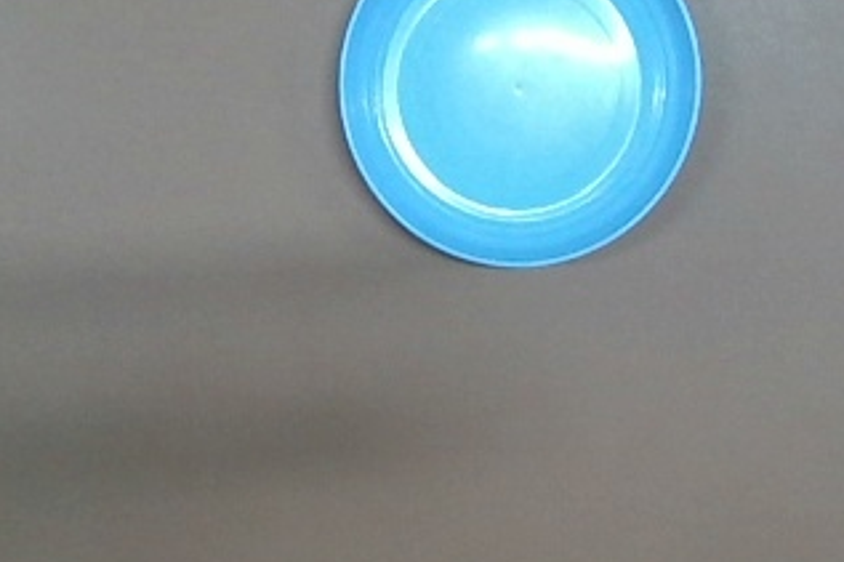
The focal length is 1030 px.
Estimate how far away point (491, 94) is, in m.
0.58
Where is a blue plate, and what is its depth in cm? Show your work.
Pixel: (520, 67)
Opposite edges: (342, 82), (701, 82)
Span in pixels = 701 − 342 = 359 px
Real span ≈ 19.7 cm
Depth = focal length × real span / span in pixels = 1030 × 19.7 / 359 = 56.5 cm
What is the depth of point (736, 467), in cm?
62.5
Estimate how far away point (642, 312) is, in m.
0.61
